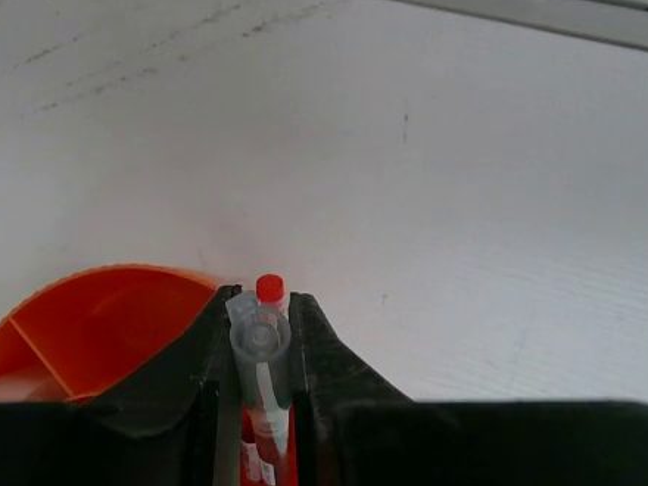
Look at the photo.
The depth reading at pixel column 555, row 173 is 0.307 metres.
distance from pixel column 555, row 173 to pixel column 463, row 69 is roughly 0.073 metres
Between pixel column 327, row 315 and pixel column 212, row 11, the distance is 0.183 metres.
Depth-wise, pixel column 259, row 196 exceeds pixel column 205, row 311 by 0.188 metres.
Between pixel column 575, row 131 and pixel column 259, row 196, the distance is 0.170 metres.
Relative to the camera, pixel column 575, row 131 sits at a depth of 0.308 metres.
